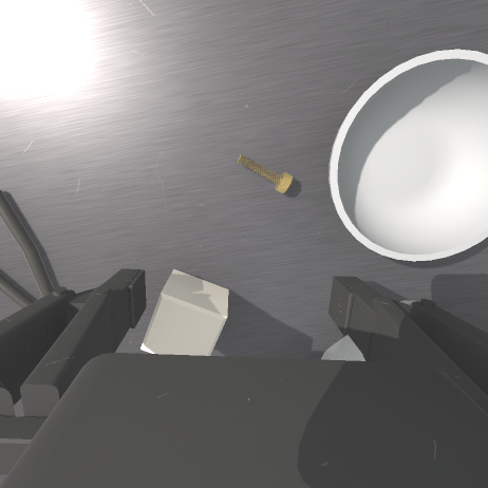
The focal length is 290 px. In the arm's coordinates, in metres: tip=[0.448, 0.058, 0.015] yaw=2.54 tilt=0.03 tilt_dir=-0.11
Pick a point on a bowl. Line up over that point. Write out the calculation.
Bowl: at (436, 155)
Going straight down, the gripper lands at: (237, 270)
Error right in the picture ≈ 0.092 m
Error up in the picture ≈ 0.064 m
Picture right, in the arm's axes = (cos(yaw), sin(yaw)) = (cos(2.54), sin(2.54)) = (-0.824, 0.566)
Picture up, in the arm's axes = (-sin(yaw), cos(yaw)) = (-0.566, -0.824)
Move = error right · picture right + error up · picture up = 0.092 · (-0.824, 0.566) + 0.064 · (-0.566, -0.824) = (-0.112, -0.001) m
Target = tip + move = (0.448, 0.058) + (-0.112, -0.001) = (0.336, 0.057) m
Distance to move = √((-0.112)² + (-0.001)²) = 0.112 m
Lined up before moving (within 0.02 m)? 0.112 ≥ 0.02, so no
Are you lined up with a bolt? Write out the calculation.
Bolt: at (267, 173)
Going straight down, the gripper lands at: (237, 270)
Error right in the picture ≈ 0.012 m
Error up in the picture ≈ 0.053 m
Picture right, in the arm's axes = (cos(yaw), sin(yaw)) = (cos(2.54), sin(2.54)) = (-0.824, 0.566)
Picture up, in the arm's axes = (-sin(yaw), cos(yaw)) = (-0.566, -0.824)
Move = error right · picture right + error up · picture up = 0.012 · (-0.824, 0.566) + 0.053 · (-0.566, -0.824) = (-0.040, -0.037) m
Target = tip + move = (0.448, 0.058) + (-0.040, -0.037) = (0.408, 0.021) m
Distance to move = √((-0.040)² + (-0.037)²) = 0.054 m
Lined up (within 0.02 m)? 0.054 ≥ 0.02, so no
